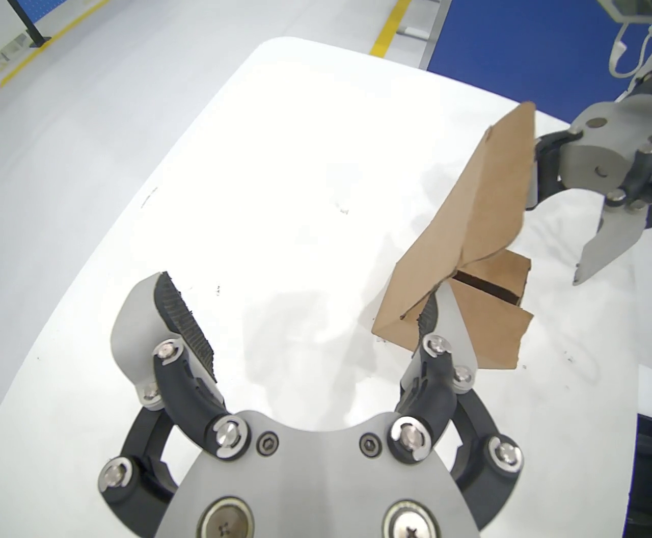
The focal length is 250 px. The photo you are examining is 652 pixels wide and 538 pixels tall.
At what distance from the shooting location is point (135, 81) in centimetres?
134.9

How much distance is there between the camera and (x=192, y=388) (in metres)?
0.068

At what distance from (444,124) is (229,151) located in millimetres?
294

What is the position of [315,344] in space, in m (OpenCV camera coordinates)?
(-0.002, 0.065, 0.227)

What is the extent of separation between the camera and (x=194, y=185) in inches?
11.20

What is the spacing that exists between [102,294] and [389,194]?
32.8 cm

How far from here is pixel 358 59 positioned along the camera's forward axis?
0.370m

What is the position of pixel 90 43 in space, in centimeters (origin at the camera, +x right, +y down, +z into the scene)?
(-162.2, -166.1, 151.2)

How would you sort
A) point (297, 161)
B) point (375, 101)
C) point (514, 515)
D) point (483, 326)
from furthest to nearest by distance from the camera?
point (375, 101), point (297, 161), point (514, 515), point (483, 326)

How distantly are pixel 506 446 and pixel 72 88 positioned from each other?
2336mm

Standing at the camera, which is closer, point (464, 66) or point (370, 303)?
point (370, 303)

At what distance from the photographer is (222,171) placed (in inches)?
11.50

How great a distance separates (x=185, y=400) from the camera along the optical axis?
6.4cm

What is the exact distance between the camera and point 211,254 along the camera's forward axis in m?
0.255

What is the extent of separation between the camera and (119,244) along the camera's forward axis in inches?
10.08

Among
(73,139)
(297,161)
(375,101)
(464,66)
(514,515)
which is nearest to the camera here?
(514,515)

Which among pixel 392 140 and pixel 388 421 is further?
pixel 392 140

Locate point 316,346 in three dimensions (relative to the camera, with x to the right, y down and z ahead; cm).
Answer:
(-0.1, 6.6, 22.7)

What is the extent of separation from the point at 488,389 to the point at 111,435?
0.337m

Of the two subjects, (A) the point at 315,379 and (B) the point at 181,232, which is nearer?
(A) the point at 315,379

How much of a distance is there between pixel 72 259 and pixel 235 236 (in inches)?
45.53

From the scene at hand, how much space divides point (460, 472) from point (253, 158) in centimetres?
33.2

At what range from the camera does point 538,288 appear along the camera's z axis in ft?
0.823
